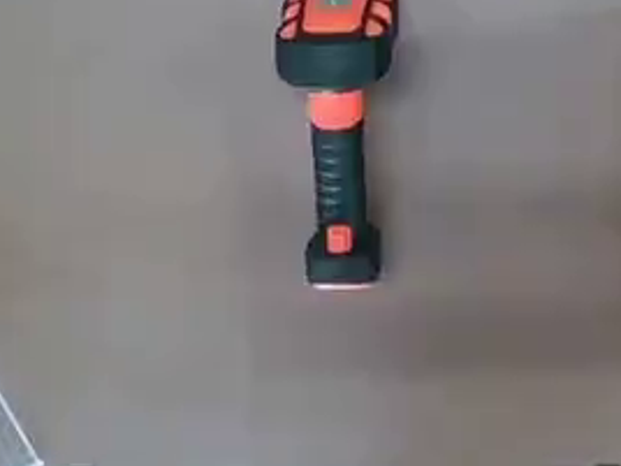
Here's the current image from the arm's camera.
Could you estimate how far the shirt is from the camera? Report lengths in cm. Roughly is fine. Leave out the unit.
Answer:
Shirt not found.
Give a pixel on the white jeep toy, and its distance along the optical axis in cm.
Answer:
White jeep toy not found.
